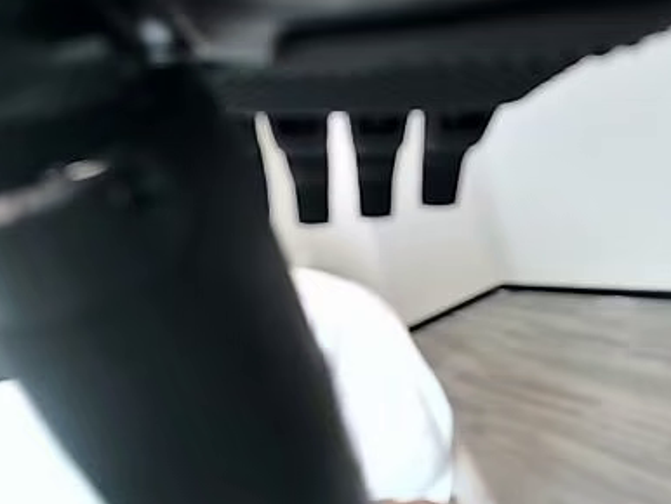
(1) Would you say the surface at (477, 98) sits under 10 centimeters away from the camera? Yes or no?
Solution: Yes
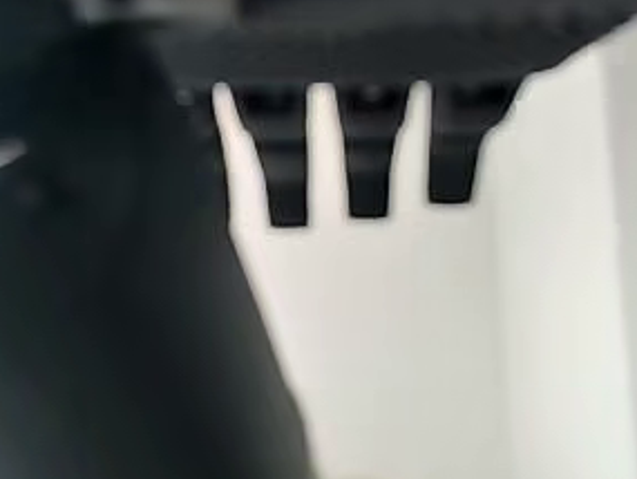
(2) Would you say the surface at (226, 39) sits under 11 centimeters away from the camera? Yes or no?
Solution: Yes
